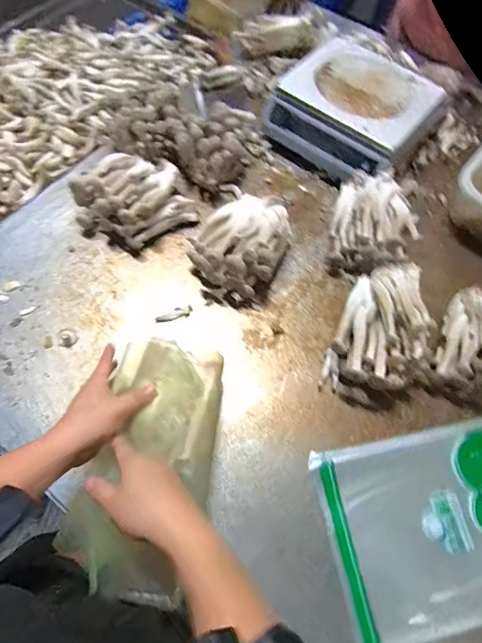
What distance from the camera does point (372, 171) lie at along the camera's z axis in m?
0.690

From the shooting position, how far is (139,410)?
1.590 ft

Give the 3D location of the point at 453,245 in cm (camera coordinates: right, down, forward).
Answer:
(38.7, -13.9, 72.1)

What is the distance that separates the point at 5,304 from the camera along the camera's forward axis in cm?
62.2

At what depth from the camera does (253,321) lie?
0.634m

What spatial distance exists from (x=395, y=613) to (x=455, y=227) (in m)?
0.605

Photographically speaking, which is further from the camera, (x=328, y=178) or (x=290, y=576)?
(x=328, y=178)

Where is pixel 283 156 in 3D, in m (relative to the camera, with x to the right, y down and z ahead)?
(0.085, -0.332, 0.798)

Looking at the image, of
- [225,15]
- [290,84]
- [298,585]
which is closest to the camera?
[298,585]

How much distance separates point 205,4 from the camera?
3.811 ft

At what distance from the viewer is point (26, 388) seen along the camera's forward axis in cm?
56.7

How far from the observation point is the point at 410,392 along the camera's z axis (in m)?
0.604

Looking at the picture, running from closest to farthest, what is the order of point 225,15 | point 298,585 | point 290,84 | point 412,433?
point 298,585 < point 412,433 < point 290,84 < point 225,15

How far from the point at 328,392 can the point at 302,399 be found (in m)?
0.042

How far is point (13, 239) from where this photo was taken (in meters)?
0.673

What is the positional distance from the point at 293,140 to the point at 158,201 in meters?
0.292

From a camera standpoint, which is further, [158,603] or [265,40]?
[265,40]

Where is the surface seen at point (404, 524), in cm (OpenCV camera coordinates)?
(21.6, 26.6, 52.0)

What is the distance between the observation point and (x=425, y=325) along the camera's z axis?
0.510 meters

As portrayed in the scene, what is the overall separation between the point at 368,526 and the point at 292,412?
0.174 metres

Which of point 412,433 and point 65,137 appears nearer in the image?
point 412,433

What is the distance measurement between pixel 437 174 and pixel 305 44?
42.1cm

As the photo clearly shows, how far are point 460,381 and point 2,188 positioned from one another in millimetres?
886
